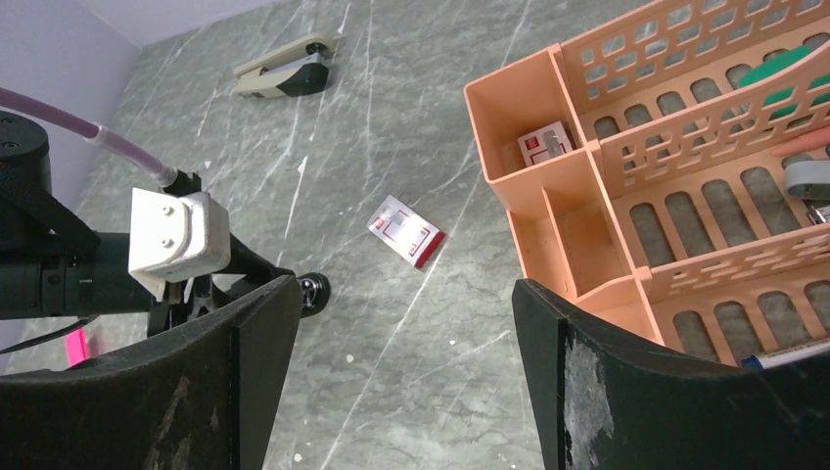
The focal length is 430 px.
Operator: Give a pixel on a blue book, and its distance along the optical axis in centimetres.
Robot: Blue book not visible.
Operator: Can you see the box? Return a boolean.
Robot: True
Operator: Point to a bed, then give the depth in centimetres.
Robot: Not visible.
